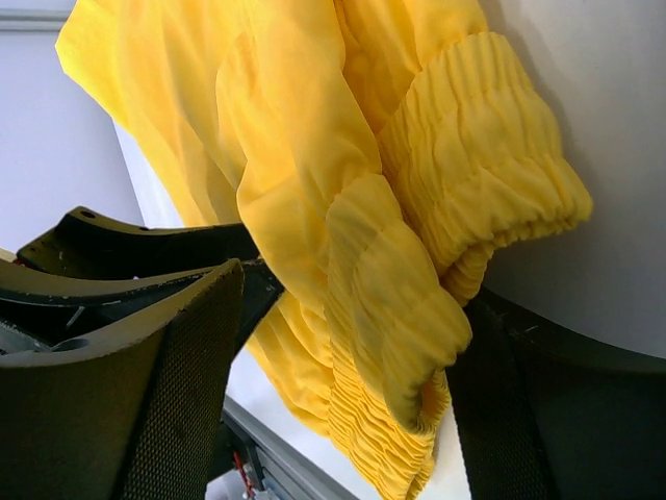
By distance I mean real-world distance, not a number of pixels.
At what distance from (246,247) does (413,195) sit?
0.130 meters

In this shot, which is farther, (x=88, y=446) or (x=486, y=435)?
(x=486, y=435)

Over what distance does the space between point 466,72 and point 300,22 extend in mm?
57

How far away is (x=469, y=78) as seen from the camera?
4.40 inches

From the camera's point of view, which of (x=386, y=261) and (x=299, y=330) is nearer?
(x=386, y=261)

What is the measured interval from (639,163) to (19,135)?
879 millimetres

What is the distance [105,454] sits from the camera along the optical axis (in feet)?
0.221

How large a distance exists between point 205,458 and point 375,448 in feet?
0.271

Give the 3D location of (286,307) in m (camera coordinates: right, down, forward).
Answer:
(-0.026, 0.029, 0.195)

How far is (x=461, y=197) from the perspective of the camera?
0.113 m

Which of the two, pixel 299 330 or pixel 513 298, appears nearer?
pixel 513 298

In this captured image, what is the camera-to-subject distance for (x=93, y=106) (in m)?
0.717

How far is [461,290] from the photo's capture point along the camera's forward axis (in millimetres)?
122

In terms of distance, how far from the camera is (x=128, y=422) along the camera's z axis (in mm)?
73

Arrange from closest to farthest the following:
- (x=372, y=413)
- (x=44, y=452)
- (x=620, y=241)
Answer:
(x=44, y=452)
(x=620, y=241)
(x=372, y=413)

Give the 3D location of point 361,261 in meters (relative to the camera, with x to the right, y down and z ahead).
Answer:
(0.006, 0.004, 0.115)

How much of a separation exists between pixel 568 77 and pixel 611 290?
2.42 inches

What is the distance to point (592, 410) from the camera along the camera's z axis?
0.069 m

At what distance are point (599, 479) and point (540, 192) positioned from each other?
6.5 centimetres

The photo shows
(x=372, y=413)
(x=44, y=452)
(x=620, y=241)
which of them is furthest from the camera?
(x=372, y=413)

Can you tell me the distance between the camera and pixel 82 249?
22.3cm

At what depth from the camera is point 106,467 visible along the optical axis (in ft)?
0.223

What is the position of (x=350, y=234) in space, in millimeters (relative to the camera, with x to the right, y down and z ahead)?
(3, -4, 116)
